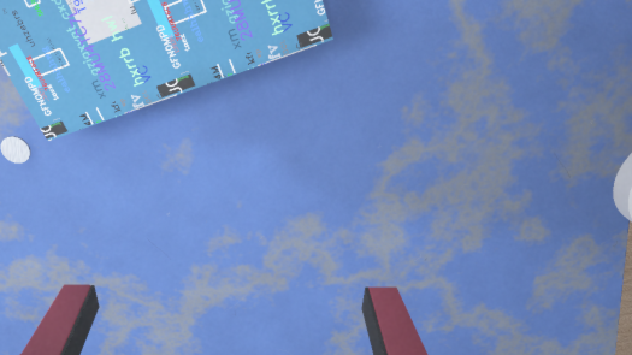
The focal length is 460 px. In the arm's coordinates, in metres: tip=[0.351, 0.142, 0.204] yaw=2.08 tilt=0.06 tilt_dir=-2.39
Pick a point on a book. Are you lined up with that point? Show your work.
Book: at (134, 22)
Where the gripper would land: (249, 103)
Gap right in the image ≈ -0.071 m
Gap up in the image ≈ 0.063 m
Image right, in the arm's axes = (cos(yaw), sin(yaw)) = (cos(2.08), sin(2.08)) = (-0.487, 0.873)
Image up, in the arm's axes = (-sin(yaw), cos(yaw)) = (-0.873, -0.487)
Move = gap right · image right + gap up · image up = -0.071 · (-0.487, 0.873) + 0.063 · (-0.873, -0.487) = (-0.020, -0.093) m
Goal = tip + move = (0.351, 0.142) + (-0.020, -0.093) = (0.331, 0.049) m
Distance to move = √((-0.020)² + (-0.093)²) = 0.095 m
Lined up (within 0.02 m)? 0.095 ≥ 0.02, so no
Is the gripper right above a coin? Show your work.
Coin: at (16, 149)
Where the gripper would land: (249, 103)
Gap right in the image ≈ -0.184 m
Gap up in the image ≈ -0.038 m
Image right, in the arm's axes = (cos(yaw), sin(yaw)) = (cos(2.08), sin(2.08)) = (-0.487, 0.873)
Image up, in the arm's axes = (-sin(yaw), cos(yaw)) = (-0.873, -0.487)
Move = gap right · image right + gap up · image up = -0.184 · (-0.487, 0.873) + (-0.038) · (-0.873, -0.487) = (0.123, -0.142) m
Goal = tip + move = (0.351, 0.142) + (0.123, -0.142) = (0.474, 0.000) m
Distance to move = √(0.123² + (-0.142)²) = 0.188 m
Lined up (within 0.02 m)? 0.188 ≥ 0.02, so no
